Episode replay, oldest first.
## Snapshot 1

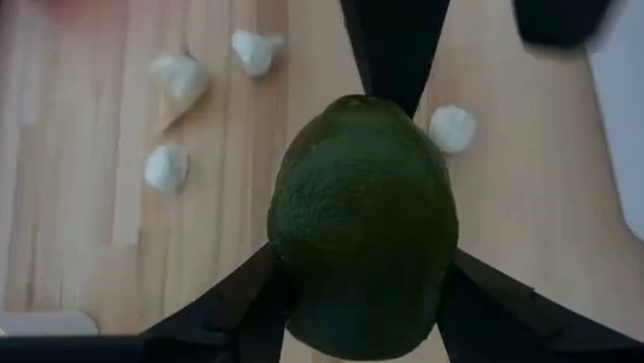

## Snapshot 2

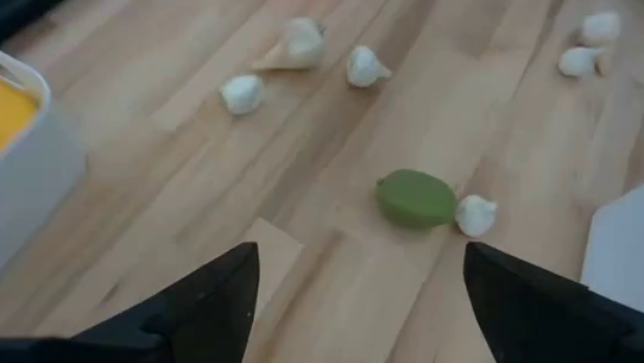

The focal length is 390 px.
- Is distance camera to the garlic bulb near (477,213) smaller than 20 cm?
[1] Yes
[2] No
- 2
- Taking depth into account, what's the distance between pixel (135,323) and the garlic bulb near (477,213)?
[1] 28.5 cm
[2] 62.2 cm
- 1
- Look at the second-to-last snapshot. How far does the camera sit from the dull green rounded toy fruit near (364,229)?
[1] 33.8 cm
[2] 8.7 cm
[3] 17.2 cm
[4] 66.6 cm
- 2
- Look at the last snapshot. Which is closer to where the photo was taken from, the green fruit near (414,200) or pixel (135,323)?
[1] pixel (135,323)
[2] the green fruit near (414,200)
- 1
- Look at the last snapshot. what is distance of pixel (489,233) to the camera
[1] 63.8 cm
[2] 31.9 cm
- 2
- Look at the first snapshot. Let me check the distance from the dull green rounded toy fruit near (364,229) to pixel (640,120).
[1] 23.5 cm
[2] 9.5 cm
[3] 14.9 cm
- 1
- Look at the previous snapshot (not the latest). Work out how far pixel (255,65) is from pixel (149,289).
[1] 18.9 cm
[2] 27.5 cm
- 1
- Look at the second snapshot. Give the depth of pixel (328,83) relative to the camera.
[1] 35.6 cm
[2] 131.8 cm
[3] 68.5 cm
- 1
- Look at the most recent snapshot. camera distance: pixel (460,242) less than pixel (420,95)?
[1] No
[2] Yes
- 2
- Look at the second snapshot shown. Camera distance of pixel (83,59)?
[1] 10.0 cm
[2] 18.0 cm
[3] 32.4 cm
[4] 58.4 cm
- 3
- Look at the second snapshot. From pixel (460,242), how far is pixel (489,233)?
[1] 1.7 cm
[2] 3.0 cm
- 2
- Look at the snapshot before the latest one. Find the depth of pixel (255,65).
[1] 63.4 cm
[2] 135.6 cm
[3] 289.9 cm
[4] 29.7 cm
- 4
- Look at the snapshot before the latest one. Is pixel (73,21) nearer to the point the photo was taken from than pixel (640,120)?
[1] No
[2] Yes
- 1
